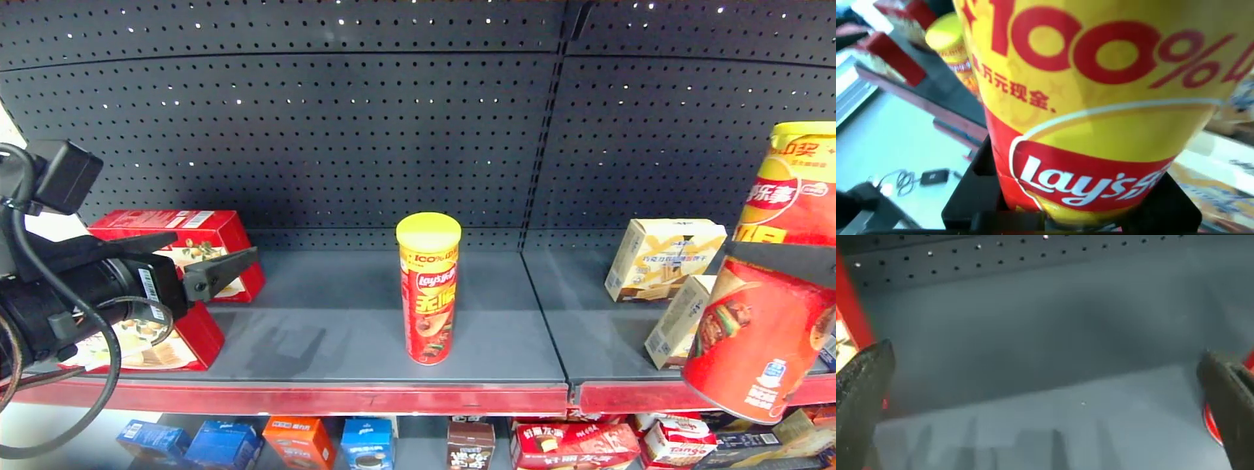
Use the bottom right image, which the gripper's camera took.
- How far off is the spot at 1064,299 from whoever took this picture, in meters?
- About 0.434 meters
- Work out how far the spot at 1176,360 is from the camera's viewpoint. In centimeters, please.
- About 39.9 centimeters
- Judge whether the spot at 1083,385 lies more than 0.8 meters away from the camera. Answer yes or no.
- No
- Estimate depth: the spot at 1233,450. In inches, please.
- About 4.3 inches
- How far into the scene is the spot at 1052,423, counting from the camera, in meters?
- About 0.341 meters
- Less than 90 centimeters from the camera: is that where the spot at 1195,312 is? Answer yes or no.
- Yes
